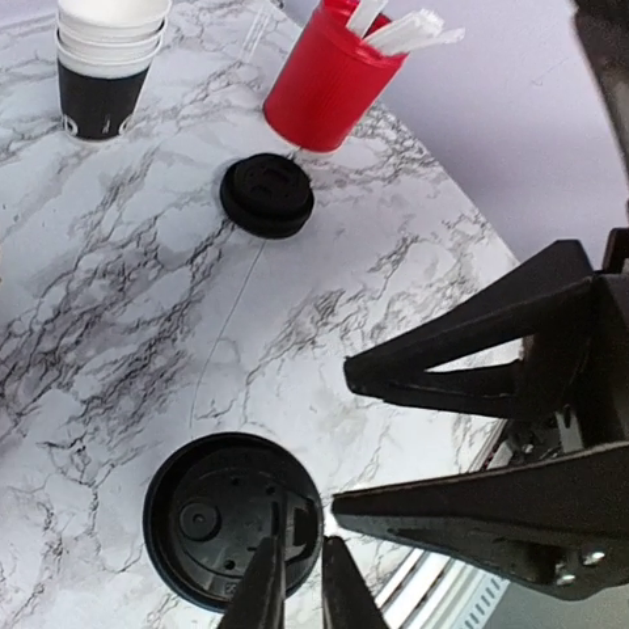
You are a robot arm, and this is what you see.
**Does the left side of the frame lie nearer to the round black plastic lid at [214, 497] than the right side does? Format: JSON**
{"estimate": "yes"}

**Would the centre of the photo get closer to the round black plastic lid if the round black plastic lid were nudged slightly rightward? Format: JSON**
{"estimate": "yes"}

